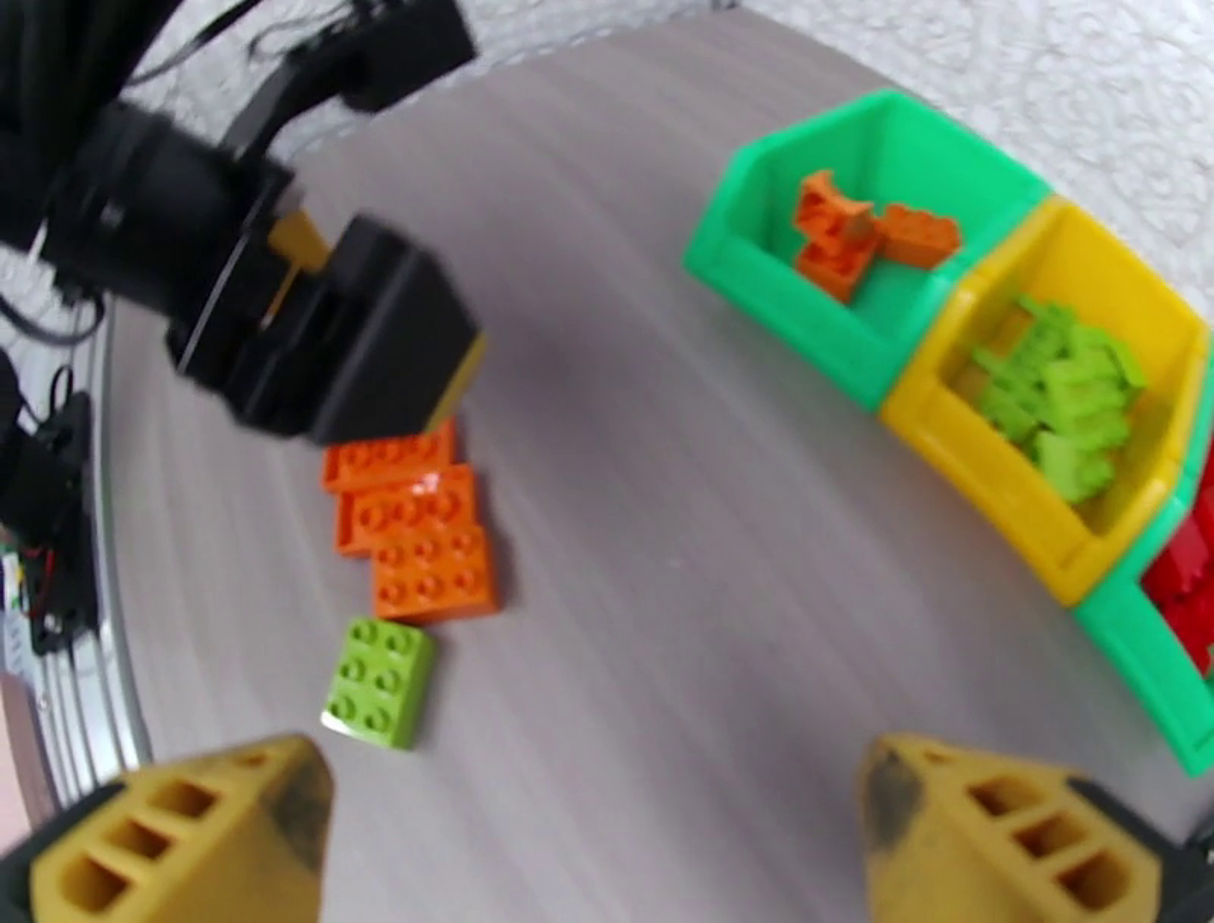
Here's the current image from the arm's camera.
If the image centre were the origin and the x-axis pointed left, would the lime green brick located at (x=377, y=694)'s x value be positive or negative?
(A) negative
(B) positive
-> (B) positive
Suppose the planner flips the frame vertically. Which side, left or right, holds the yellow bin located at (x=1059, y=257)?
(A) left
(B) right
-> (B) right
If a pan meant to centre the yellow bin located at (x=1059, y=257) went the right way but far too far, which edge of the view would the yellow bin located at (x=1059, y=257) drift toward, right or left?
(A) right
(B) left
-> (B) left
